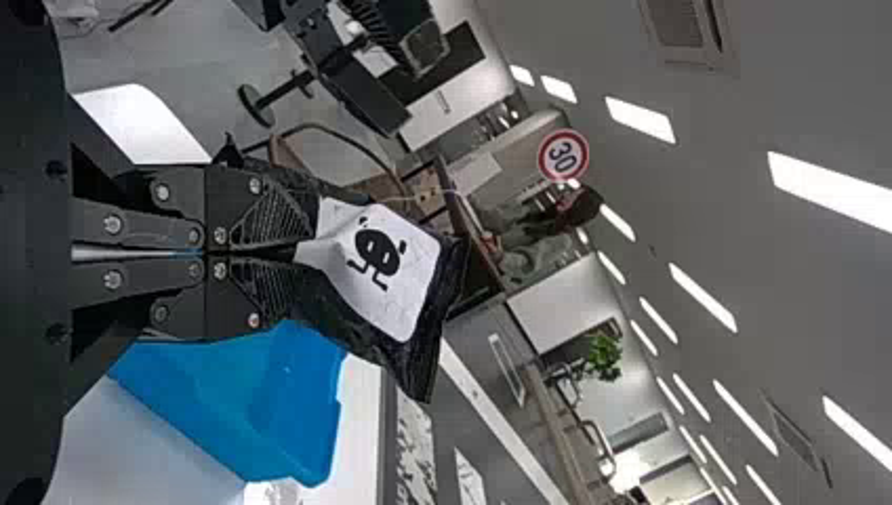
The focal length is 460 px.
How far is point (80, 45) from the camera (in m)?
1.77
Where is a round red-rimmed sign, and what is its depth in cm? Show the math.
Pixel: (562, 150)
Edge pixels: (539, 154), (588, 154)
Apparent size = 588 - 539 = 49 px
True size ≈ 40.6 cm
Distance = focal length × true size / apparent size = 460 × 40.6 / 49 = 381.1 cm
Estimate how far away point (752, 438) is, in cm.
581.3
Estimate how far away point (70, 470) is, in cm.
31.4
